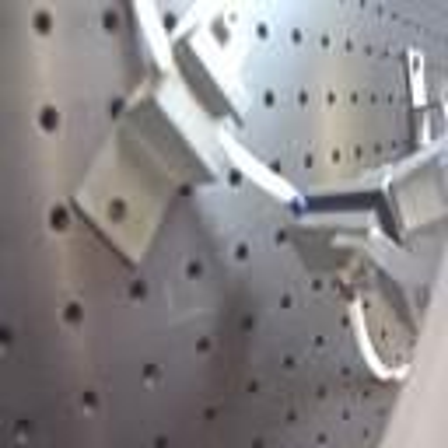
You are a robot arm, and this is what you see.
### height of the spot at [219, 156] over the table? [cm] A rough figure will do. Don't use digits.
three centimetres

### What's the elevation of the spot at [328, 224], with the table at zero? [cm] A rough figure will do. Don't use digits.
five centimetres

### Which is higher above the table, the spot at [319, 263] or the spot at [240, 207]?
the spot at [319, 263]

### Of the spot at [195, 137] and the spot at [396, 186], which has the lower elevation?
the spot at [195, 137]

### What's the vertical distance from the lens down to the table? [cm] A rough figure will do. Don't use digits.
thirteen centimetres

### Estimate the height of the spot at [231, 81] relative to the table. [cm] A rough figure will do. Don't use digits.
three centimetres

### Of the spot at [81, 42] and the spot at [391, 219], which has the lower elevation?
the spot at [81, 42]

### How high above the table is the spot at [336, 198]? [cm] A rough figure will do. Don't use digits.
five centimetres

